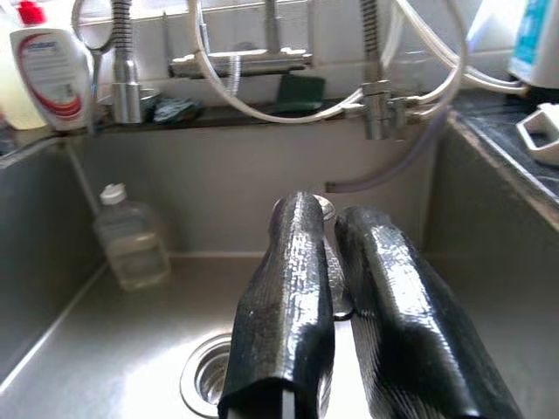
Operator: For this photo, is pixel 35,322 or pixel 83,268 closer to the camera? Reply in plain English.
Robot: Pixel 35,322 sits closer.
Operator: Can you tell how far pixel 307,128 is from the camera, in metres? Roughly is fine. Reply in plain English.
Robot: 0.47 meters, roughly.
Operator: How long would a straight line from pixel 37,48 to pixel 38,63 be, in metres? Roughly is fine. Reply in plain English.
Robot: I'd say 0.02 meters.
Operator: what depth is pixel 37,48 at
Answer in metres. Roughly is fine. Reply in plain English.
Robot: I'd say 0.46 meters.
